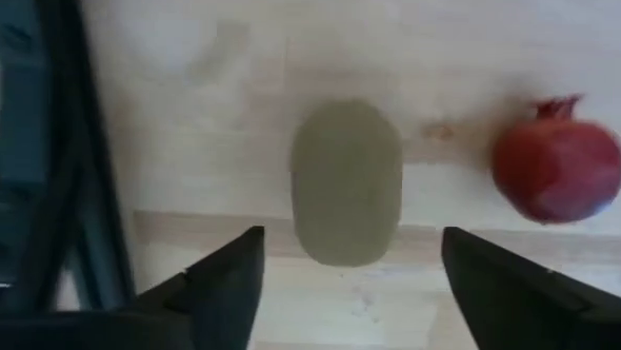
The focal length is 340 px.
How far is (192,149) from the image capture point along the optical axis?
166 millimetres

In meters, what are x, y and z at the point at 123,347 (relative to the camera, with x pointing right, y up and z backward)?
(-0.024, -0.022, -0.044)

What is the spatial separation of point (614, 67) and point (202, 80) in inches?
7.06

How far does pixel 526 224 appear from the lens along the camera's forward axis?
0.180m

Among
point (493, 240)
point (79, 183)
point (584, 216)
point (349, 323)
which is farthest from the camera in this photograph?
point (349, 323)

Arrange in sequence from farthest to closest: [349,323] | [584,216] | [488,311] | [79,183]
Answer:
[349,323] → [79,183] → [584,216] → [488,311]

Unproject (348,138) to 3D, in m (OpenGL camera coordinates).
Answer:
(0.017, 0.016, -0.155)

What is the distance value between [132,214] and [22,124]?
0.215ft

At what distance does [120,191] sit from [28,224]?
0.053 meters

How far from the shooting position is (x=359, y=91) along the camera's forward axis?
15.1 cm

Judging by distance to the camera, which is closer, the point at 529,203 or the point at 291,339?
the point at 529,203

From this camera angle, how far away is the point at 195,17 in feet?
0.460

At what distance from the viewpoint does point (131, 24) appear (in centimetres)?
14.2

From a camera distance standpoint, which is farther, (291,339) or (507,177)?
(291,339)

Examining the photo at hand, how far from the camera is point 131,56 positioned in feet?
0.485

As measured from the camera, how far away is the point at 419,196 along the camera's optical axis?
0.174 m

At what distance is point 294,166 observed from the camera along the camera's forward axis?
0.166 meters

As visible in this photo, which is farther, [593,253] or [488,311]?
[593,253]

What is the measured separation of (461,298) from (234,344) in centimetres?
6.0

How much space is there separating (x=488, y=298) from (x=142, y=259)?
0.604ft

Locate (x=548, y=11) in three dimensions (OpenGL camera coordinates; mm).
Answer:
(96, 66, -134)

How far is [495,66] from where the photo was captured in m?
0.145

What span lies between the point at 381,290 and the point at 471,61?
0.135 metres
